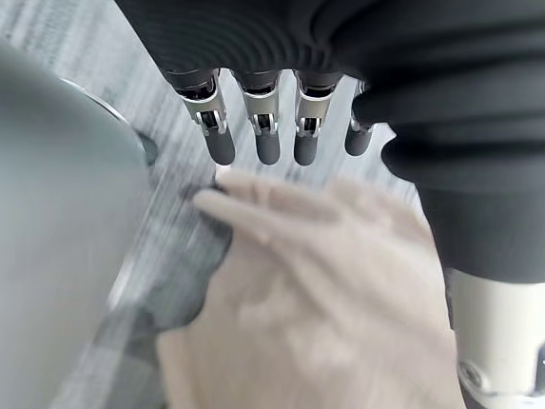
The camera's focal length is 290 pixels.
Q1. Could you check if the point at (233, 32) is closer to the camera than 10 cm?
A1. yes

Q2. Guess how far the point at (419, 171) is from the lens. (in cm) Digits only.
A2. 6.0

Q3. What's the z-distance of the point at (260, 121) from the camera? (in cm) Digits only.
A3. 16.1

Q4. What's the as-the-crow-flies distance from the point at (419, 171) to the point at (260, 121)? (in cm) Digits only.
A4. 11.4

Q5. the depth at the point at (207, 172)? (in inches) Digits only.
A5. 24.5

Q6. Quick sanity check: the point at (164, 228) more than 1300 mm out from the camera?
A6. no

